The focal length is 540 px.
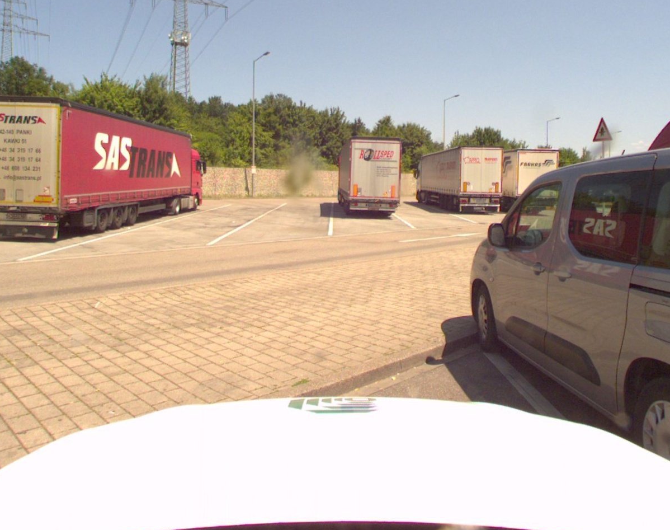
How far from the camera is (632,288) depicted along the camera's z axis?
2869 millimetres

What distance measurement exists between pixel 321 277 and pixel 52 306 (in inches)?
154

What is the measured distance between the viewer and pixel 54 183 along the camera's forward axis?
1441cm

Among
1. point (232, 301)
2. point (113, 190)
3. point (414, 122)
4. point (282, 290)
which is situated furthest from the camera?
point (414, 122)

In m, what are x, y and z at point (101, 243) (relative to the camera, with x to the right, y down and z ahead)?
(-6.63, -0.61, 15.28)

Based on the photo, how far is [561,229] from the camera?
12.3 feet

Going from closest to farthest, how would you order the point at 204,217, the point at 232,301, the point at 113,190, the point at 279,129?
the point at 232,301 → the point at 113,190 → the point at 204,217 → the point at 279,129

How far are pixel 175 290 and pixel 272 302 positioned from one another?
1476 millimetres

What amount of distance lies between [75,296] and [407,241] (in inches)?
406

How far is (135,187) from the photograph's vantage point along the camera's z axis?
20.2 meters

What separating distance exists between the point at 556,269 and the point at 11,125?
15.6 m

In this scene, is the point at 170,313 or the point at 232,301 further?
the point at 232,301

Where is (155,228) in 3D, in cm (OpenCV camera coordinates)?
(-665, -138, 1995)

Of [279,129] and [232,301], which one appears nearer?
[232,301]

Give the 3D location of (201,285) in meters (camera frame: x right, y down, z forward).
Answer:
(-1.92, 0.27, 7.82)

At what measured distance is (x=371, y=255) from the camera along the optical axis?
1257 centimetres

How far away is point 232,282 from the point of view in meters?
8.20

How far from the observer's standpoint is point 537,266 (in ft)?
12.9

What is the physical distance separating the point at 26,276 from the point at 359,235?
11372mm

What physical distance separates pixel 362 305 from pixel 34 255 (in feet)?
32.1

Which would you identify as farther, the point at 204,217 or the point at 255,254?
the point at 204,217

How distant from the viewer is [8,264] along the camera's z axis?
38.4 feet

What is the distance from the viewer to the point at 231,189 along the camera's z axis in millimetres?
46859
